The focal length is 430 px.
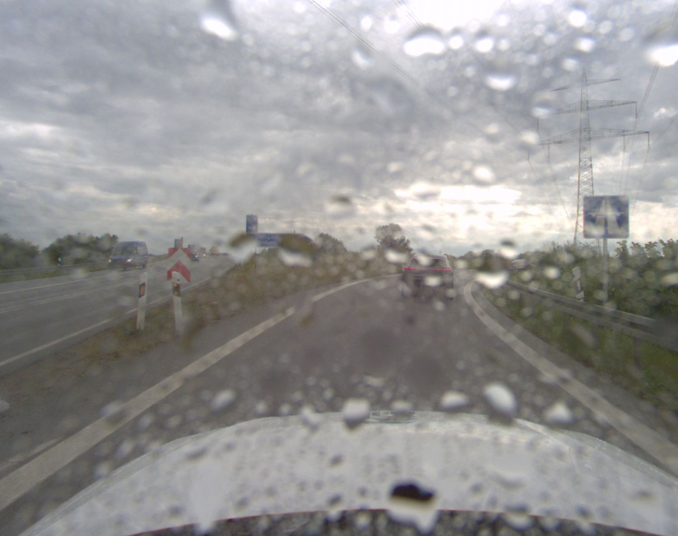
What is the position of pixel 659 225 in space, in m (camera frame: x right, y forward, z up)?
(6.06, 7.56, 0.79)

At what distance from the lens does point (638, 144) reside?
24.7 feet

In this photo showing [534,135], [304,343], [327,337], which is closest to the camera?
[304,343]

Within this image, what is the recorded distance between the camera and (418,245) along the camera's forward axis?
13428 mm

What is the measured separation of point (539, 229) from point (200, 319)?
23.8ft

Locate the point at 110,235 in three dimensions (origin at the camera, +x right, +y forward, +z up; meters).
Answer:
(-4.57, 9.11, 0.66)

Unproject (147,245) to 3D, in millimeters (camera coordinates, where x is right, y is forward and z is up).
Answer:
(-4011, 9508, 498)

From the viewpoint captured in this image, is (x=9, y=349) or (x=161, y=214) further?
(x=161, y=214)

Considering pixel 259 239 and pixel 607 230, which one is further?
pixel 259 239

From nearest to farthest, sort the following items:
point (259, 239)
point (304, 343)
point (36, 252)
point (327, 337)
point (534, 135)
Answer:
point (304, 343), point (327, 337), point (534, 135), point (259, 239), point (36, 252)

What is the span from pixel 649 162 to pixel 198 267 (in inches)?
368

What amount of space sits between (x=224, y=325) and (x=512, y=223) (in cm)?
616

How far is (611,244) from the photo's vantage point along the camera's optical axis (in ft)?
26.3

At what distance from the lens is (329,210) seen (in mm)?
22992

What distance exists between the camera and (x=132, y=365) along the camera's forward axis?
5.97 meters

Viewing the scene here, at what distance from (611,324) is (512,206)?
10.6ft

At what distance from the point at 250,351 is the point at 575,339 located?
5602mm

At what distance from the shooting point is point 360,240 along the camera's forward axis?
22.9 metres

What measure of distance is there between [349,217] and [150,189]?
14.5 metres

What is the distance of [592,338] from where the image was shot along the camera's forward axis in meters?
7.09

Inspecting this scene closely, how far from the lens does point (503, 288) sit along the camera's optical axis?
1604 cm

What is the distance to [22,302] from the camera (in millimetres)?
15377

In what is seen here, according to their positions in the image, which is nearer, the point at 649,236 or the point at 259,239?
the point at 649,236
